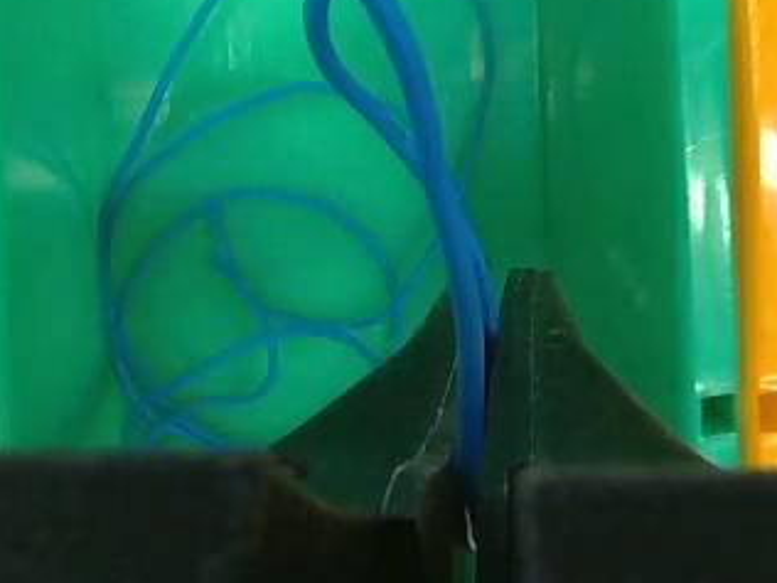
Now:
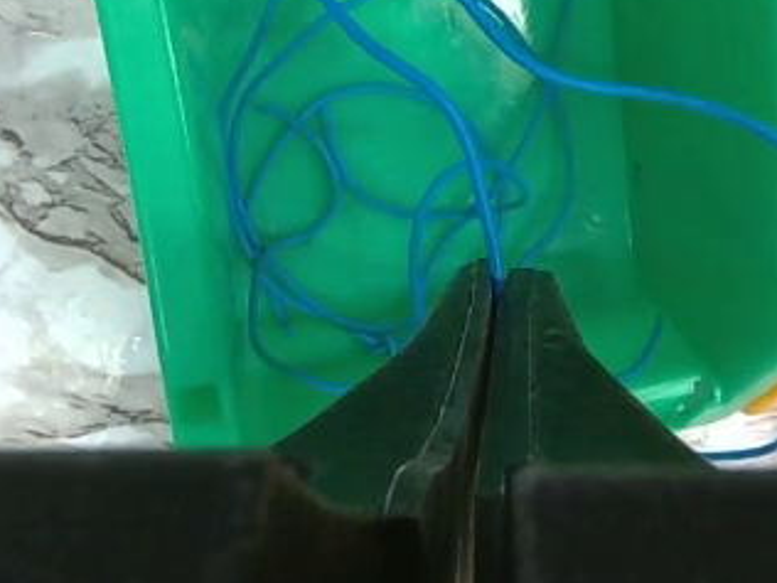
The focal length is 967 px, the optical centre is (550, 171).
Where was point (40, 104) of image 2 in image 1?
out of view
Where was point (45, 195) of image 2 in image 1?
out of view
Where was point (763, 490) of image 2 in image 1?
on the gripper
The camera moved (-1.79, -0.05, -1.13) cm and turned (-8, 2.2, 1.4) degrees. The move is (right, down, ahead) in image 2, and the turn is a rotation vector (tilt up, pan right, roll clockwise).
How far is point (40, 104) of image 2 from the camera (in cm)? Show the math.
Same point in image 1: out of view, so can't triangulate
Depth by eye ≈ 20.5 cm
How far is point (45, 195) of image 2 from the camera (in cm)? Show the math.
Same point in image 1: out of view, so can't triangulate
Depth by eye ≈ 20.8 cm
